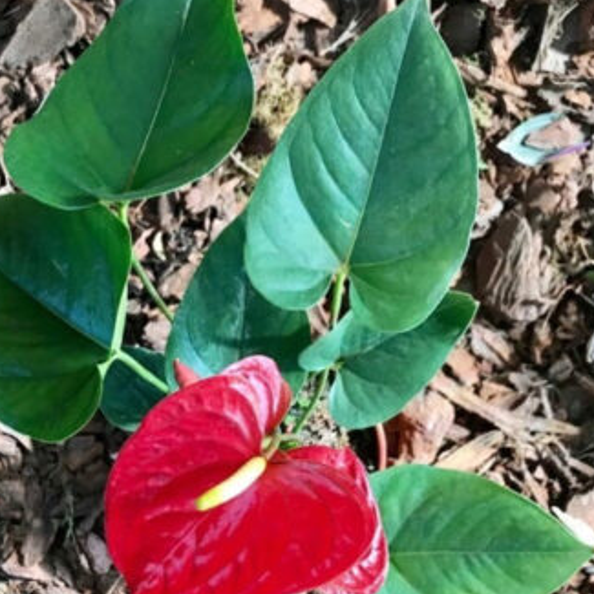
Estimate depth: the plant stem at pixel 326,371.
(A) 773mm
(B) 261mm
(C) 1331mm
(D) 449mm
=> A
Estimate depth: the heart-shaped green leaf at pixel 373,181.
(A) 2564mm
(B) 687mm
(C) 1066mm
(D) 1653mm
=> B
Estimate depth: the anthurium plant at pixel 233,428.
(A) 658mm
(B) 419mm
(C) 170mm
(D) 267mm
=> A
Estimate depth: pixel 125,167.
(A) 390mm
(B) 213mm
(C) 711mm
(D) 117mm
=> C
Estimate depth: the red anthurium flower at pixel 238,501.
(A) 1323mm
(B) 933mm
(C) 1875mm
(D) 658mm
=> D
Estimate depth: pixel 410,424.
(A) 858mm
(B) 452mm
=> A
